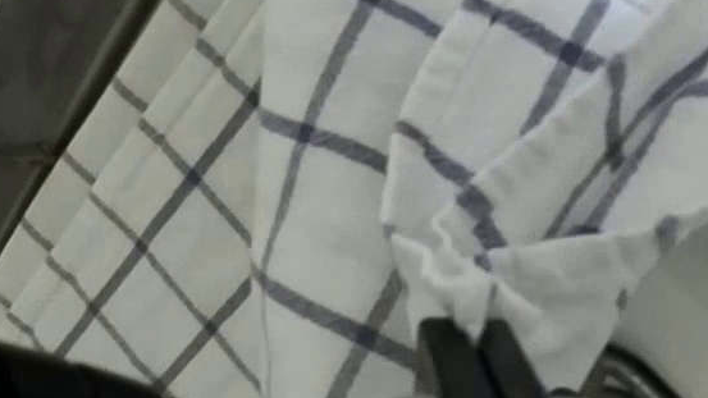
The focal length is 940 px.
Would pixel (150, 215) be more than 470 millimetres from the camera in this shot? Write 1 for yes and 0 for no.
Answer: 0
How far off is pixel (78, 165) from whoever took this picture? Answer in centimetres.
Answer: Pixel (78, 165) sits about 33.8 centimetres away.
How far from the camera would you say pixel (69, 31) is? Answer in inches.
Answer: That's 13.0 inches.
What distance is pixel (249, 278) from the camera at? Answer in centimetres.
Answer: Estimated at 31.6 centimetres.
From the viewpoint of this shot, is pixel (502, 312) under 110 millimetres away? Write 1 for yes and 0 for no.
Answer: 0
